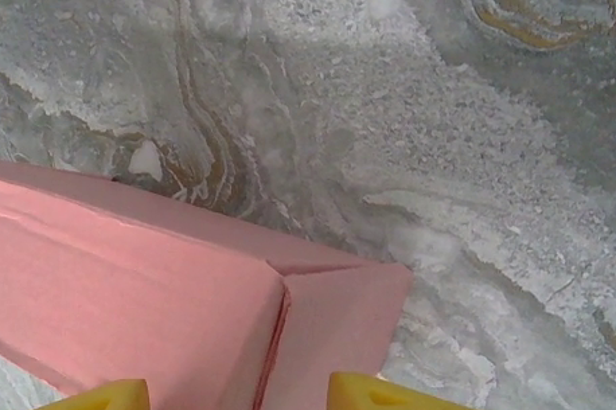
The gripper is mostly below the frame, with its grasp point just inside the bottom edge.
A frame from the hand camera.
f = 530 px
<question>Ignoring left-right and up-down, how far ahead of the fingers along the tool axis is the paper box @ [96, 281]?</question>
<answer>Approx. 3.1 centimetres.</answer>
<question>How much should the claw move across and up or down to aim at the paper box?</question>
<answer>Left by 3.2 centimetres and up by 0.5 centimetres.</answer>
